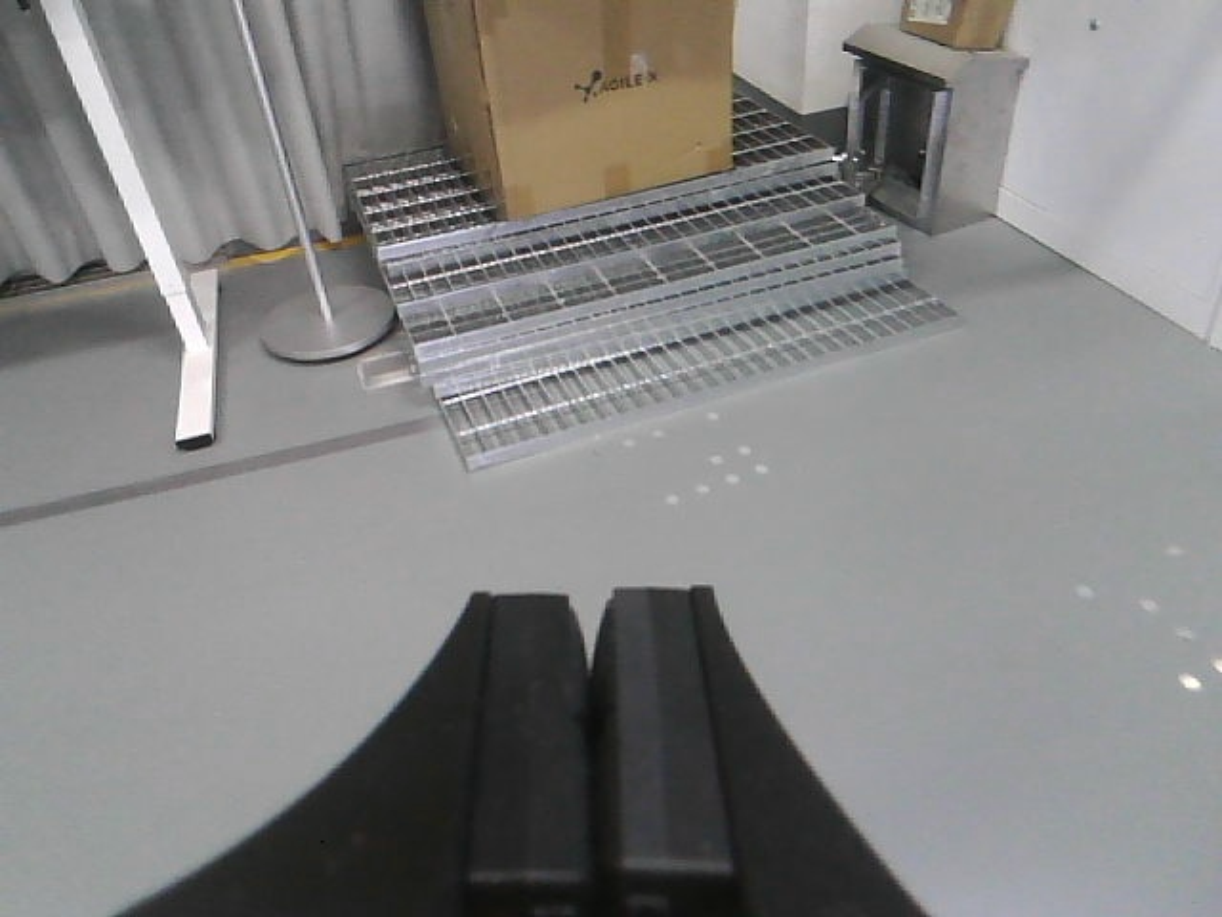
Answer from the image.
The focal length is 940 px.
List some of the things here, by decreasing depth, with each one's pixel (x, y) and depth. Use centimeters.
gray curtain: [352, 81], 218.4 cm
metal wire rack: [409, 203], 193.0 cm
round metal stand: [319, 325], 187.8 cm
white metal stand: [191, 298], 178.7 cm
metal wire rack: [787, 333], 176.3 cm
metal wire rack: [415, 281], 173.0 cm
metal wire rack: [665, 319], 172.6 cm
brown cardboard box: [548, 104], 167.4 cm
metal wire rack: [474, 323], 165.7 cm

